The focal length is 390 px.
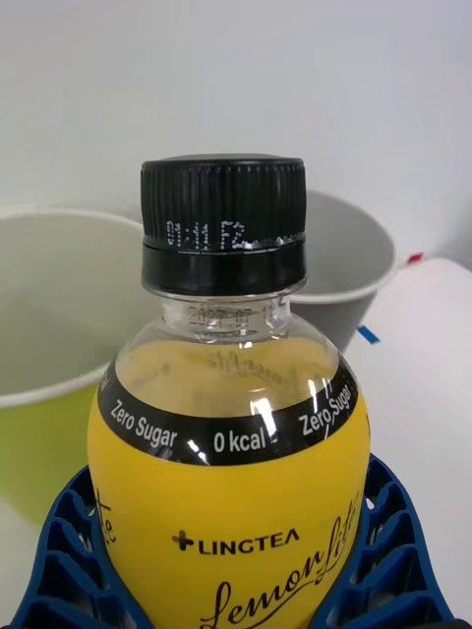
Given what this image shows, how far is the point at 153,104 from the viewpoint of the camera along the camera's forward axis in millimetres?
321

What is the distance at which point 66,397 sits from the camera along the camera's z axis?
0.205 meters

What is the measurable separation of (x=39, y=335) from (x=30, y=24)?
0.247 m

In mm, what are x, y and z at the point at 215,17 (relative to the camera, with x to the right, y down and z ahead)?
(-15, -245, 312)

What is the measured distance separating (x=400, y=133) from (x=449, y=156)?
0.437ft

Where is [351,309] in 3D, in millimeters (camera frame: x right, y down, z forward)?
(93, -6, 308)

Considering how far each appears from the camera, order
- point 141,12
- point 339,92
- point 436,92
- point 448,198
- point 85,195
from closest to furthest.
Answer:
point 141,12 → point 85,195 → point 339,92 → point 436,92 → point 448,198

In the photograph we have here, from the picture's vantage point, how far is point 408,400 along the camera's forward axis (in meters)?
0.515

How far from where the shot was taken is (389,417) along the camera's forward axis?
0.491 meters

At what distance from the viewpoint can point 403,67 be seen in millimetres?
434

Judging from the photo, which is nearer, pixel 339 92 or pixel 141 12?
pixel 141 12

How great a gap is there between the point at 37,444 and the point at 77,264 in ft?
0.566

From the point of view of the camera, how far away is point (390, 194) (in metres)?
0.565

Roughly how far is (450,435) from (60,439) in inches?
17.76

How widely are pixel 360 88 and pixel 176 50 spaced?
0.729 feet

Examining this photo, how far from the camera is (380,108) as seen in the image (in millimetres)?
454

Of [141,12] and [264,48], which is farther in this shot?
[264,48]

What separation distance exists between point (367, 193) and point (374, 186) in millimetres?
13

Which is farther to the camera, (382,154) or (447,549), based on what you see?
(382,154)

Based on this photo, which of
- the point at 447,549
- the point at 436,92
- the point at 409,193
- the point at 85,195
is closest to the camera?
the point at 85,195

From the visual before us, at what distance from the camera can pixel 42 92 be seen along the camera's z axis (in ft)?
0.908

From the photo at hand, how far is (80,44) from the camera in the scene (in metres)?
0.274

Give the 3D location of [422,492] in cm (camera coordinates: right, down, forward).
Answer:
(20.4, 19.2, 41.6)
